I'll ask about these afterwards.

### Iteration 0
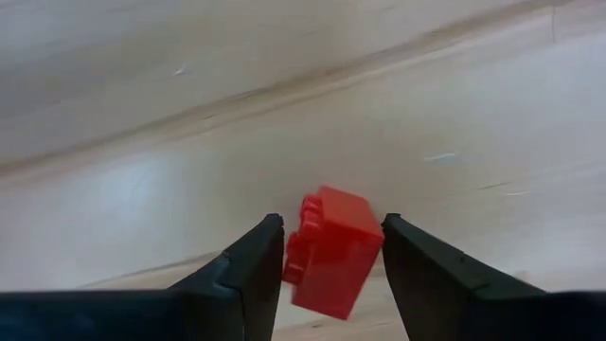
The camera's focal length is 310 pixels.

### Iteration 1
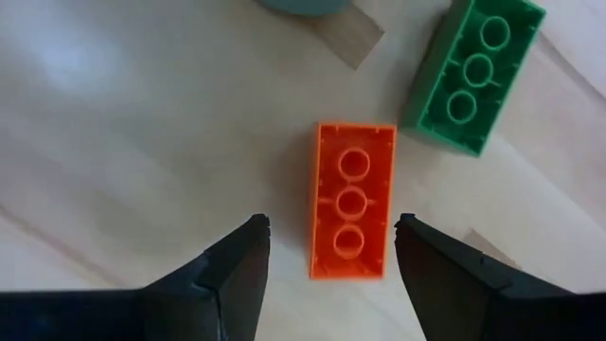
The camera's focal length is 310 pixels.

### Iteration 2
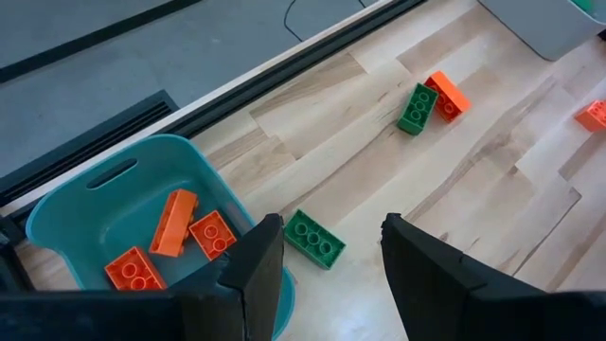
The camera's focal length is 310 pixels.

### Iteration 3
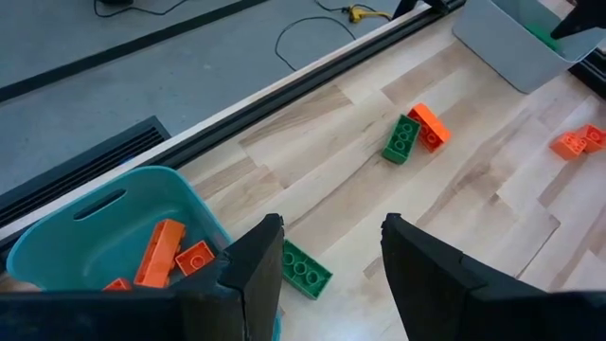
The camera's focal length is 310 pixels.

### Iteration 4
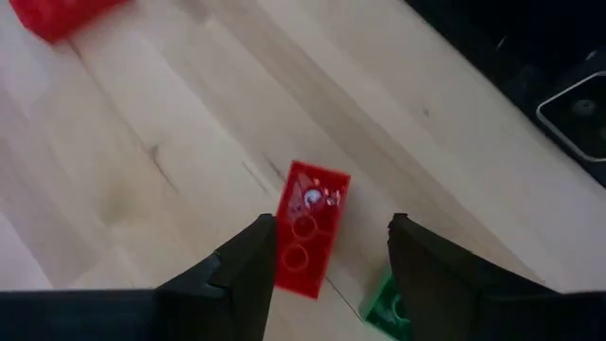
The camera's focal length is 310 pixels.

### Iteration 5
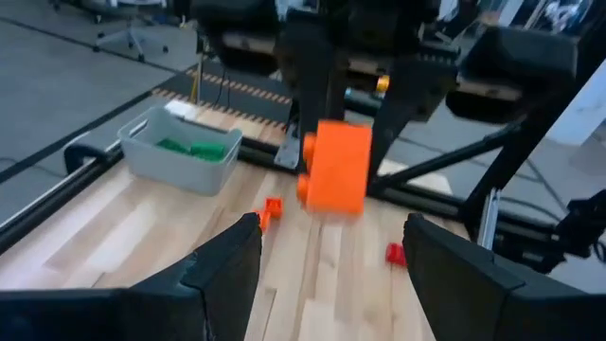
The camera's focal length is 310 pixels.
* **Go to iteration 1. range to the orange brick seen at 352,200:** 0.125 meters
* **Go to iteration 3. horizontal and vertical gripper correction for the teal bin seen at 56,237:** Left by 0.229 meters, down by 0.088 meters
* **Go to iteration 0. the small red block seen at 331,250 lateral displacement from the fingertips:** Left by 0.002 meters
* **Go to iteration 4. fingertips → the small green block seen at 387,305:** 0.085 meters
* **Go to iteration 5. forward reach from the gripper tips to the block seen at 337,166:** 0.010 meters
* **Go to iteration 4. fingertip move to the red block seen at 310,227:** Left by 0.008 meters, down by 0.024 meters, forward by 0.041 meters
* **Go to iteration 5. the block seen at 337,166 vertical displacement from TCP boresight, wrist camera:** Up by 0.019 meters
